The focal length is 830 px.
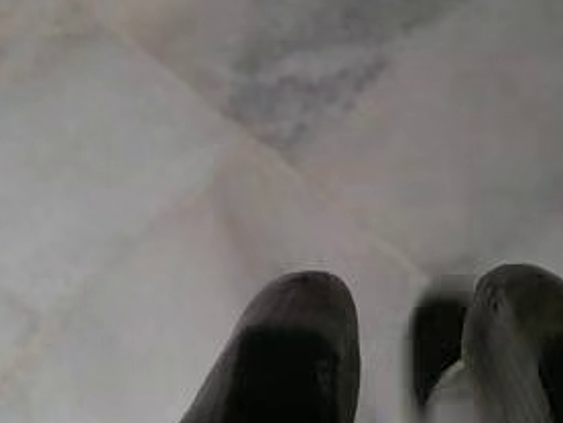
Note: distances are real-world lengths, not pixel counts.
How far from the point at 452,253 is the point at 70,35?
1.216ft

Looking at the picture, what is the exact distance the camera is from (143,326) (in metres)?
0.69

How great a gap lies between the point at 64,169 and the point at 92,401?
19.5cm

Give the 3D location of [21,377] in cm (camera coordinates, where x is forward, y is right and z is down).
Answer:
(70.6, -21.6, 13.9)

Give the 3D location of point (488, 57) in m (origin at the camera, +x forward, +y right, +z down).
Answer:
(0.664, 0.169, -0.125)

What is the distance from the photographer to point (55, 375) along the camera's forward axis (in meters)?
0.70

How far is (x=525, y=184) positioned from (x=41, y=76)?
415 mm

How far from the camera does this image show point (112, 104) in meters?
0.71

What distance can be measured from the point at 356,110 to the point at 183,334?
0.23 metres

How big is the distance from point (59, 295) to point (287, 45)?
0.28 meters

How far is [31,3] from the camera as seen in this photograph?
733 mm

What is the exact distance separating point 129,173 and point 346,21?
0.22 metres

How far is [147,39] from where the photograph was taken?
0.71 meters

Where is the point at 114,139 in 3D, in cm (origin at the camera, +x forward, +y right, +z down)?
(71.0, -13.8, -6.0)

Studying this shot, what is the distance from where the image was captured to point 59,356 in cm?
70.2

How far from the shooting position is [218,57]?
701mm

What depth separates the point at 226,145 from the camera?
69.4cm

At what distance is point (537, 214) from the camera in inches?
25.45
